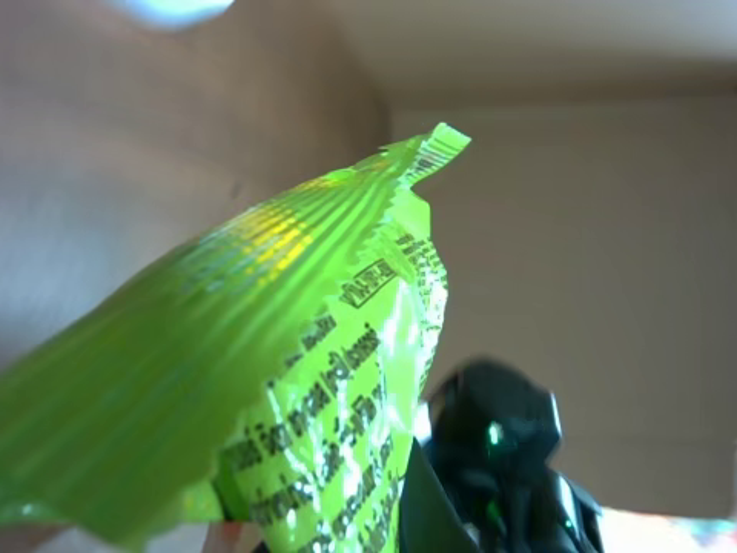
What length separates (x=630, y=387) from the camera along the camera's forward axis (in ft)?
3.002

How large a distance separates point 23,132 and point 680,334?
1002mm

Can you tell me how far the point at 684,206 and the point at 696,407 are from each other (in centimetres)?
36.8

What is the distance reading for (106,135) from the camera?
26.4cm

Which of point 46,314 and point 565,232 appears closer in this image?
point 46,314

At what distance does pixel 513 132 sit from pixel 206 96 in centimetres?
70.6

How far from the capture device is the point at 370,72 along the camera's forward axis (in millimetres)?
813

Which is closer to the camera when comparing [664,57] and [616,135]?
[664,57]

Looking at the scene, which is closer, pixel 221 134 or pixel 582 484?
pixel 221 134

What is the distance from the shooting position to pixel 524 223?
3.058ft

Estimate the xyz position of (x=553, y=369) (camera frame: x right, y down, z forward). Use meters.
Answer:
(0.350, 0.175, 0.937)

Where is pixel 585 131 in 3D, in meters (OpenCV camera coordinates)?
(0.396, -0.265, 0.902)

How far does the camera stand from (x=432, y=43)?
0.722m

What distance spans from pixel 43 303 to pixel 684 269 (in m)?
0.973

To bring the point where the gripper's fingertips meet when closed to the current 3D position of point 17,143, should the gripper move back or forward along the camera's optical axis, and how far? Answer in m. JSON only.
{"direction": "forward", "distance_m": 0.119}

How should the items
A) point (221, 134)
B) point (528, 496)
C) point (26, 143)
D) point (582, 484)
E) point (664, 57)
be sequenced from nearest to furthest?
1. point (26, 143)
2. point (528, 496)
3. point (221, 134)
4. point (664, 57)
5. point (582, 484)

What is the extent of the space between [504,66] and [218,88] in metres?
0.570

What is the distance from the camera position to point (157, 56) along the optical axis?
0.987 ft

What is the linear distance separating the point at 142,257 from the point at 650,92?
909 mm

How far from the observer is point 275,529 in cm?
6.3

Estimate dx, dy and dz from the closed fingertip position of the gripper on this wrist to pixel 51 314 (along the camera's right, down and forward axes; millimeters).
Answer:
(-149, -16, 139)

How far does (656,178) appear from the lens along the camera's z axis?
0.884 m

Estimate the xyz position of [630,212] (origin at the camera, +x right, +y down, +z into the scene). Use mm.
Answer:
(475, -116, 896)

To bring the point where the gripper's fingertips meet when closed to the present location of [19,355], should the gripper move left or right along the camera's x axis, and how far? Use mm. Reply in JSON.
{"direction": "left", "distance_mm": 154}

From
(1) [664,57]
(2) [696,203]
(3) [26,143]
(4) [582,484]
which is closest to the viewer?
(3) [26,143]

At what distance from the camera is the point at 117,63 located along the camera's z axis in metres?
0.269

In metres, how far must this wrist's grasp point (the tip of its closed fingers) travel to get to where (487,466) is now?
0.228
